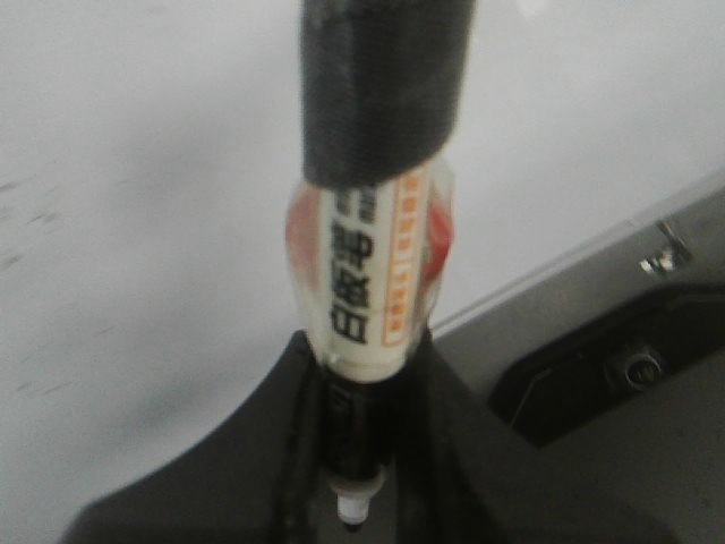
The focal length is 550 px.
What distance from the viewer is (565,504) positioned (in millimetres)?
64

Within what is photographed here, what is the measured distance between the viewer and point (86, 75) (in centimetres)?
17.0

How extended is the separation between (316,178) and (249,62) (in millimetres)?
120

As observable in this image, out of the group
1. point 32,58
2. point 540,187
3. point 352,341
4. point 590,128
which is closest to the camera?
point 352,341

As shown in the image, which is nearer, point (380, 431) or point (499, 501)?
point (499, 501)

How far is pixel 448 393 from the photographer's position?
93 millimetres

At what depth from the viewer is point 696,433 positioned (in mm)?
697

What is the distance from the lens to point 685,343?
0.875 metres

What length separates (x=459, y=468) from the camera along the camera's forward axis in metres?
0.072

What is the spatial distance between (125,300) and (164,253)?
1.23 inches

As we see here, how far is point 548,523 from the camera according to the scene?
0.061 meters

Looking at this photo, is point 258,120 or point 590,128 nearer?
point 258,120

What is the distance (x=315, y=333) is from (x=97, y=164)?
13.1 centimetres

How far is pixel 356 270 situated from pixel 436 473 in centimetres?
3.1

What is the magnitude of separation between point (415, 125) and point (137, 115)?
14.1cm

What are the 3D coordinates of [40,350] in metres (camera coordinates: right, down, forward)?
(-0.141, 0.045, 0.245)

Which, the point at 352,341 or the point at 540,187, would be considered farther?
the point at 540,187

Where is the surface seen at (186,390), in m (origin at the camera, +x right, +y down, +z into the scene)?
(-0.098, 0.080, 0.310)

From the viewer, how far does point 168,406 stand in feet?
1.031

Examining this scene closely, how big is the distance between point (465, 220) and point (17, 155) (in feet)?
0.663

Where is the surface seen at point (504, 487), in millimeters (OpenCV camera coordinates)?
(17, 29, 67)

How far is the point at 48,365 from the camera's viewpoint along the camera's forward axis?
0.253 metres

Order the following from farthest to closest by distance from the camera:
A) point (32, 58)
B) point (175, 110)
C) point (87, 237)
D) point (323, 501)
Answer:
point (87, 237), point (175, 110), point (32, 58), point (323, 501)
